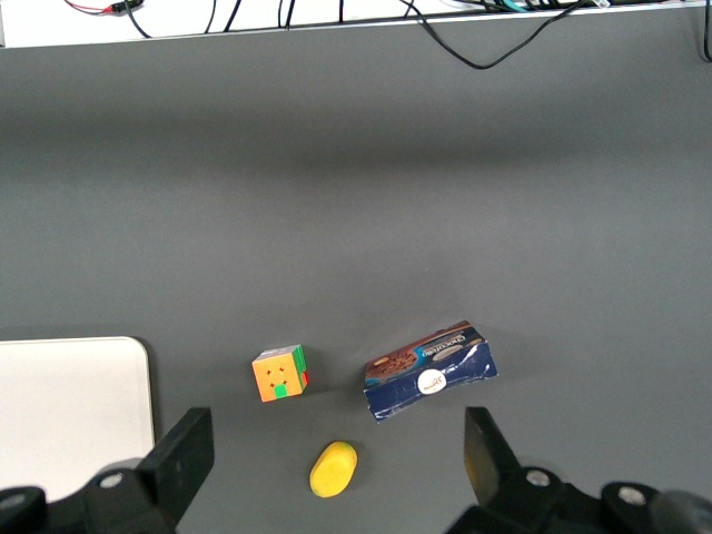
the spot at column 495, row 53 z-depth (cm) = 60.1
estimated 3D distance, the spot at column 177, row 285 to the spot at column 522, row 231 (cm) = 49.2
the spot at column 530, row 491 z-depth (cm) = 9.6
